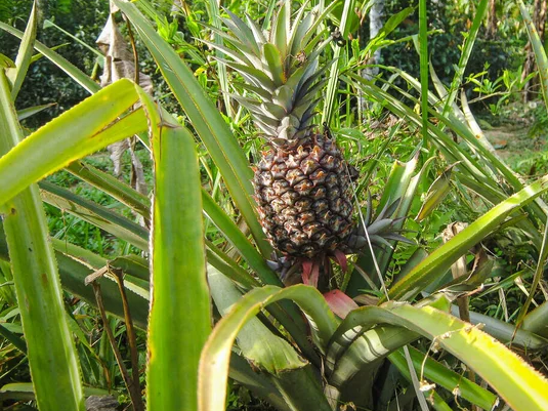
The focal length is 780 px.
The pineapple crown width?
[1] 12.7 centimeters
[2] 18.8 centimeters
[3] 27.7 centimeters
1
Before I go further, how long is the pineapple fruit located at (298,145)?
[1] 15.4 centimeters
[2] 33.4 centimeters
2
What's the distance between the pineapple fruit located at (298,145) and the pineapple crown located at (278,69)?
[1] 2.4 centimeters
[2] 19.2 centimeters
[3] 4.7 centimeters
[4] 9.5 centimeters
4
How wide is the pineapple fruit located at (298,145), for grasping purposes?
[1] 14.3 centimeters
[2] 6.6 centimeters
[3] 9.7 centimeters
3
